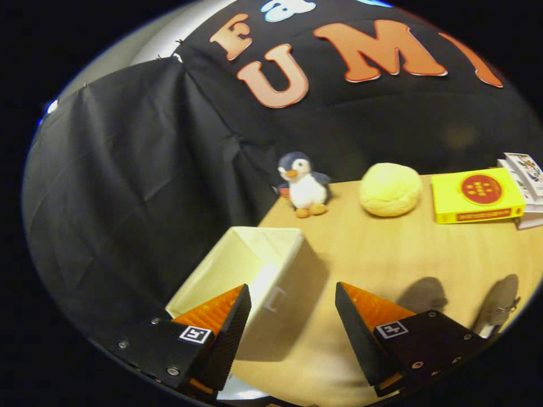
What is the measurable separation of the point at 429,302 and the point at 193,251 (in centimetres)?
91.6

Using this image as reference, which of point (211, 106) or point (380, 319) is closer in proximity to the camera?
point (380, 319)

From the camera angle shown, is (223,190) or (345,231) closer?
(345,231)

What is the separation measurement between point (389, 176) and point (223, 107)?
911 mm

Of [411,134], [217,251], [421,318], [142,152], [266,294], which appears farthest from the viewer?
[142,152]

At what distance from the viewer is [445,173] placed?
1.389 feet

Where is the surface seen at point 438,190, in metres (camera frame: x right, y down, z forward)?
(0.422, -0.044, 0.330)

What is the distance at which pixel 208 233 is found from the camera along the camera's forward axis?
0.901 meters

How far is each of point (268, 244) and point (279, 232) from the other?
65 mm

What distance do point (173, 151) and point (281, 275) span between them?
0.868 meters

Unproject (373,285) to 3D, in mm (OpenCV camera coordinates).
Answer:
(200, 187, 295)

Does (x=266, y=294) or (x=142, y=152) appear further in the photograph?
(x=142, y=152)

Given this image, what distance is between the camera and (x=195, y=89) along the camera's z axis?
81.5 cm

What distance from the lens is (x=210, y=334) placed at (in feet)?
0.216

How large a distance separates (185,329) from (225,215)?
3.135 ft

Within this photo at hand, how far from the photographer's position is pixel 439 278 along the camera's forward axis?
210 millimetres

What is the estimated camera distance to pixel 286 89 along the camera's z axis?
616 mm

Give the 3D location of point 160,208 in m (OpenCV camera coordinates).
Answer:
(-0.514, 0.019, 0.751)

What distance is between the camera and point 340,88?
494 mm

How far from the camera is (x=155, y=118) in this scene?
2.419ft

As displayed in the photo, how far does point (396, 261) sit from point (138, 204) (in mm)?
946

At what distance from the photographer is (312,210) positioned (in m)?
0.585

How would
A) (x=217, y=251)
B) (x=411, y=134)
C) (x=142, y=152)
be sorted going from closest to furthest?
(x=217, y=251)
(x=411, y=134)
(x=142, y=152)
